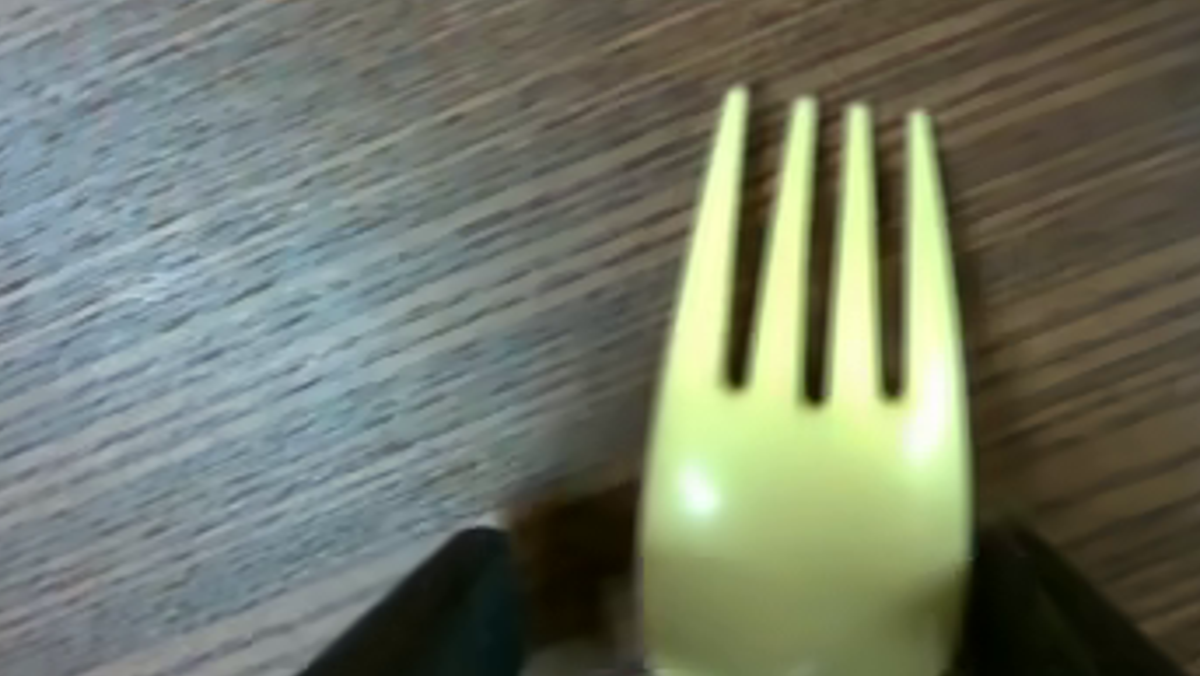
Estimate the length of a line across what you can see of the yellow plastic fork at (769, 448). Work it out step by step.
Real span ≈ 2.6 cm
Edge pixels: (652, 448), (967, 448)
Span in pixels = 967 − 652 = 315 px
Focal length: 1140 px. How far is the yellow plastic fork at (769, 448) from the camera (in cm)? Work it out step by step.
Depth = focal length × real span / span in pixels = 1140 × 2.6 / 315 = 9.4 cm
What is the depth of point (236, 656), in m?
0.11
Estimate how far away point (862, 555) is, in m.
0.09
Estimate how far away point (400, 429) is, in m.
0.10
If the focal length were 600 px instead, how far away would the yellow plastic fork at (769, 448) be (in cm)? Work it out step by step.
Depth = focal length × real span / span in pixels = 600 × 2.6 / 315 = 5.0 cm
